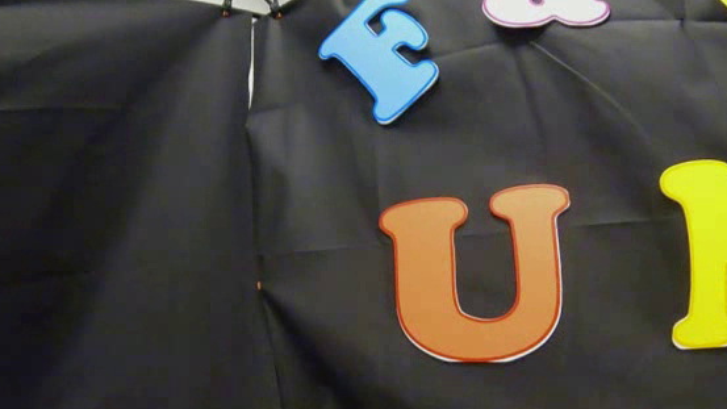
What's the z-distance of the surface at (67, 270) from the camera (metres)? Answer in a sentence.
The camera sees the surface at (67, 270) at a depth of 0.592 m.
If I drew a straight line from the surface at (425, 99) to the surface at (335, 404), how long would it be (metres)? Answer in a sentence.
The surface at (335, 404) lies at a distance from the surface at (425, 99) of about 0.640 m.
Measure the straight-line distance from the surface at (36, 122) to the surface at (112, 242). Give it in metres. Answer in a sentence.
The surface at (36, 122) and the surface at (112, 242) are 0.306 m apart.
